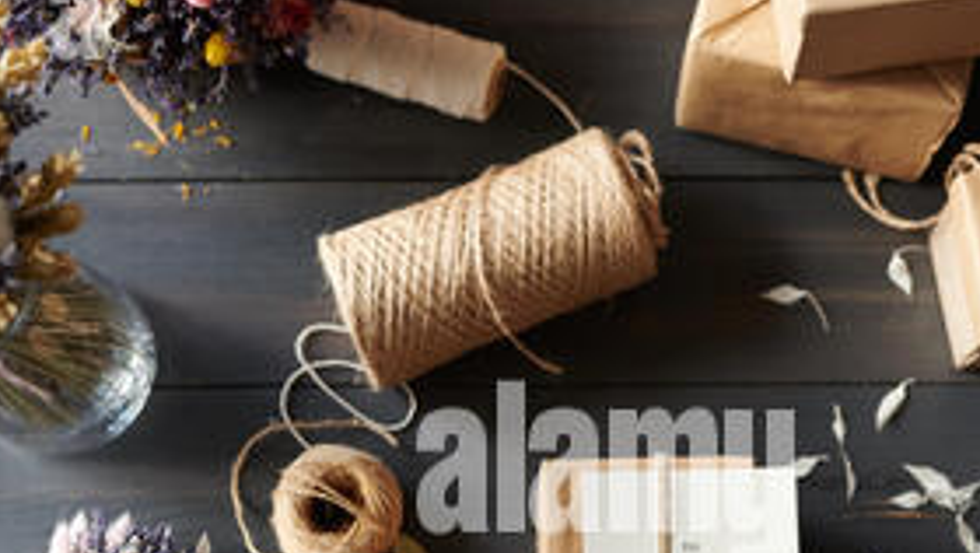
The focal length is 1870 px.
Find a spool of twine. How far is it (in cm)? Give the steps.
Location: (498, 253)
Edge pixels: (341, 320), (659, 183)
Span in pixels = sqrt((659 - 341)^2 + (320 - 183)^2) = 346 px
True span: about 14.8 cm
Distance from the camera = focal length * true span / span in pixels = 1870 * 14.8 / 346 = 80.0 cm
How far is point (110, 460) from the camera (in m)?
0.84
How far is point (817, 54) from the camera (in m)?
0.79
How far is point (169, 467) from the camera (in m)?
0.85
